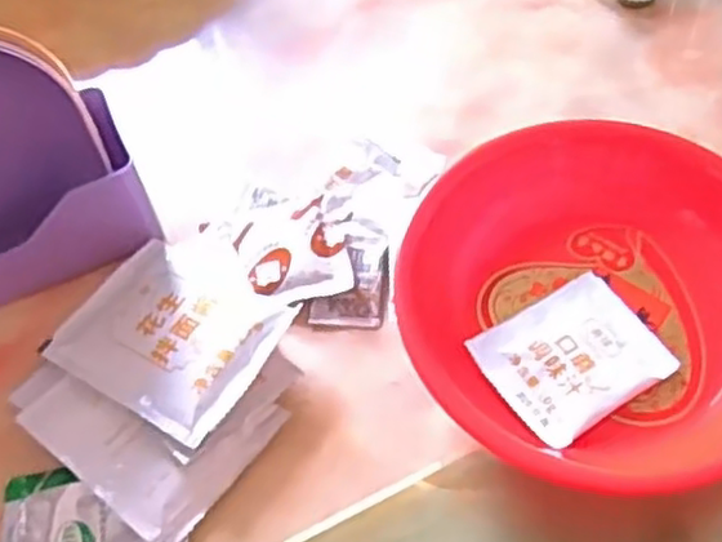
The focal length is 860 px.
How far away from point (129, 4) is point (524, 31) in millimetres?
264

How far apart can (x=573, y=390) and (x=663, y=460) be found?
5.0 cm

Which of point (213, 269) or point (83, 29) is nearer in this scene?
point (213, 269)

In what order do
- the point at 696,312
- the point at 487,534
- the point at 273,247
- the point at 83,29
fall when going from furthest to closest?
1. the point at 83,29
2. the point at 273,247
3. the point at 696,312
4. the point at 487,534

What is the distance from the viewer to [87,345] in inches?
16.53

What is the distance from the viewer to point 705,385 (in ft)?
1.241

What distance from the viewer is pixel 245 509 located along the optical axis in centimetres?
38.1

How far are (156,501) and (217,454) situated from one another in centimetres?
3.1

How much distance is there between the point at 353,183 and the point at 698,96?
0.212 meters

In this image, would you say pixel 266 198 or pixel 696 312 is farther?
pixel 266 198

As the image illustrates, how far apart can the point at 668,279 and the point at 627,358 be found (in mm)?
56

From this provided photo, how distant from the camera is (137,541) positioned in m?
0.375

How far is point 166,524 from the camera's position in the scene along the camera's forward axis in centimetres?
37.3

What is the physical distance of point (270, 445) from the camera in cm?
39.3

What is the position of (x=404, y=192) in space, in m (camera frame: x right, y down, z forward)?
(0.024, -0.042, 0.462)

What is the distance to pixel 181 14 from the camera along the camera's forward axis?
0.581 m

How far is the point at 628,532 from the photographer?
360mm

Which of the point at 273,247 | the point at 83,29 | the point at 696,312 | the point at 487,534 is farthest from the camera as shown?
the point at 83,29

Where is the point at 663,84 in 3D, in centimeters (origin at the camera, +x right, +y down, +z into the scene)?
(18.3, -11.3, 49.8)

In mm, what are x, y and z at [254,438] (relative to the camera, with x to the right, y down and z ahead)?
(-46, 75, 393)

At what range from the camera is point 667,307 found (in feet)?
1.330

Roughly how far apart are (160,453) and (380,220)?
160 millimetres

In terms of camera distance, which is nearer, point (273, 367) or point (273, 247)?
point (273, 367)
